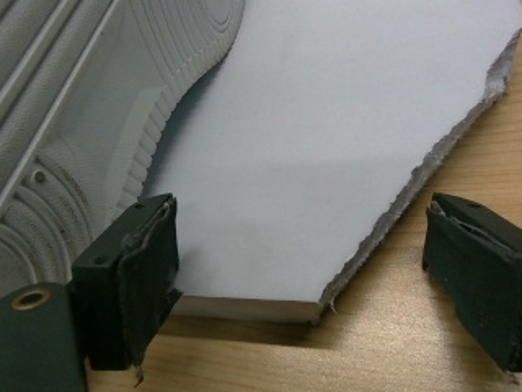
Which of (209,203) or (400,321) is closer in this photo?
(400,321)

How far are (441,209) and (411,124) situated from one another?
0.131 ft

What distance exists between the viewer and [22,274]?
8.3 centimetres

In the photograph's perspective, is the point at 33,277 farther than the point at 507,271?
Yes

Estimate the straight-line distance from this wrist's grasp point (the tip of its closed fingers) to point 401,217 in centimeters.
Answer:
3.5

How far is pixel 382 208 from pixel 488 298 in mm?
38

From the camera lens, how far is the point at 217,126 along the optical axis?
143mm

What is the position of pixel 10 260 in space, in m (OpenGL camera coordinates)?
(-0.056, -0.014, -0.080)

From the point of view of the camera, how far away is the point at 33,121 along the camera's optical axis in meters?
0.084

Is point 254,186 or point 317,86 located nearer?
point 254,186

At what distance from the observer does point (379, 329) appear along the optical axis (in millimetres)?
98

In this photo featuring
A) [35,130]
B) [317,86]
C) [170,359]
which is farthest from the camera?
[317,86]

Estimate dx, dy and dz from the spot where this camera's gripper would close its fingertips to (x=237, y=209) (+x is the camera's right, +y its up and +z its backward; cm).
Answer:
(-1.9, 0.4, -0.3)

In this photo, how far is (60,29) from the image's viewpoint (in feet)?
0.295

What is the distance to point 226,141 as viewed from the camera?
0.448 ft

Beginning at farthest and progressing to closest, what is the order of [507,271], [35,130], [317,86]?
[317,86]
[35,130]
[507,271]

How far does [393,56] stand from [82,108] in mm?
112

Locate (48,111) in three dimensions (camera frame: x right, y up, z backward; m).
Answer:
(-0.052, 0.020, -0.087)

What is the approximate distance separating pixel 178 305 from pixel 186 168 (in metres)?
0.050

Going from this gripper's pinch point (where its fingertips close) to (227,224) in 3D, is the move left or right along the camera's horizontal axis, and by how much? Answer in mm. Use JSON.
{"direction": "left", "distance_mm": 22}

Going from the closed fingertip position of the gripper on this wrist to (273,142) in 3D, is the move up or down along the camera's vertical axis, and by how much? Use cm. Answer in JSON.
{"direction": "up", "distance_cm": 2.8}

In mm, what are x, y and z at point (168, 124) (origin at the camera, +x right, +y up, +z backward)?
(-39, 30, -152)

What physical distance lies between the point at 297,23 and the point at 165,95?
0.276 feet

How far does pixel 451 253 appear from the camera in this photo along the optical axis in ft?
0.254

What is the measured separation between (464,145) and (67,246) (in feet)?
0.428

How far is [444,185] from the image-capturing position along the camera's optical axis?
0.118 m

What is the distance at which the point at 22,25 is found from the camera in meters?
0.081
